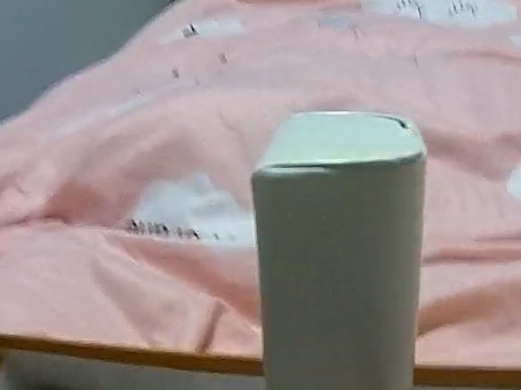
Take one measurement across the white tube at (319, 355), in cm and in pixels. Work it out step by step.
Real size ≈ 2.5 cm
Edge pixels: (263, 355), (413, 355)
Size in the image = 413 − 263 = 150 px
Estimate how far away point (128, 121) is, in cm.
59.5
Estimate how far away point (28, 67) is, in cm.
168.4
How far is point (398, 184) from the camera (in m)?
0.10
